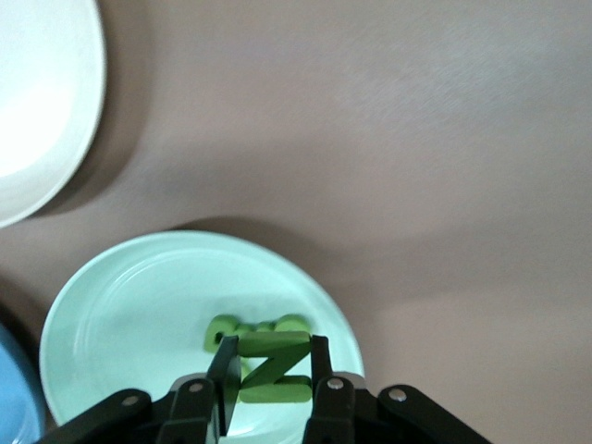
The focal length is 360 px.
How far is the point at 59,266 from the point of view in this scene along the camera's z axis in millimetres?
237

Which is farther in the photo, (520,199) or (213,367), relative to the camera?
(520,199)

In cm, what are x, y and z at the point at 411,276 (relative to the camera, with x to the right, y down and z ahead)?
(7.1, 3.3, 22.4)

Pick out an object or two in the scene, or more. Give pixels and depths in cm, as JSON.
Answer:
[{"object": "green letter", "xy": [270, 369], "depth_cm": 14.8}]

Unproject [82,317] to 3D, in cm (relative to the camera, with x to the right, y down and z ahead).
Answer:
(-13.9, 6.1, 22.9)

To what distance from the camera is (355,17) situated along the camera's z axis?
0.191 m

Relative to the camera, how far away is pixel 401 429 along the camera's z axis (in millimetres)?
99

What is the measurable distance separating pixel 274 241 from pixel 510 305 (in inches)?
6.09

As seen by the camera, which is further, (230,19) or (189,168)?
(189,168)

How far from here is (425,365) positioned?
0.784 ft

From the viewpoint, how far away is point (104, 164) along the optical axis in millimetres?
218

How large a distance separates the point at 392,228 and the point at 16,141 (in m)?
0.234

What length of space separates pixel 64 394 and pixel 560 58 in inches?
14.19

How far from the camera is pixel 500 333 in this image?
0.230m

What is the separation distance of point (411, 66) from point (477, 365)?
7.67 inches

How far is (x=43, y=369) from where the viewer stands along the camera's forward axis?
225 mm

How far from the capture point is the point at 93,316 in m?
0.232
